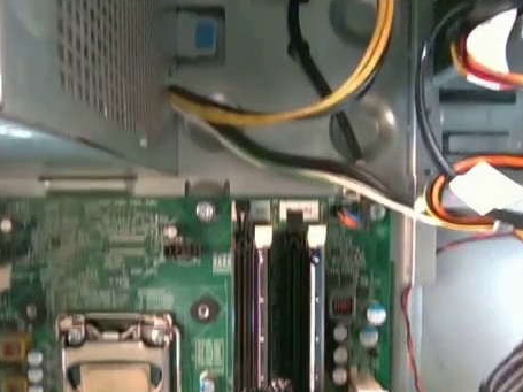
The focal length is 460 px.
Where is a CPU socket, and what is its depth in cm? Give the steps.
Pixel: (117, 382)
Opposite edges: (64, 388), (170, 383)
Apparent span = √((170 − 64)² + (388 − 383)²) = 106 px
True span ≈ 4.6 cm
Depth = focal length × true span / apparent span = 460 × 4.6 / 106 = 20.0 cm
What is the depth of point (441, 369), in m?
0.218
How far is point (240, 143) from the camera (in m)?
0.187
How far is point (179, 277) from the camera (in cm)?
19.9
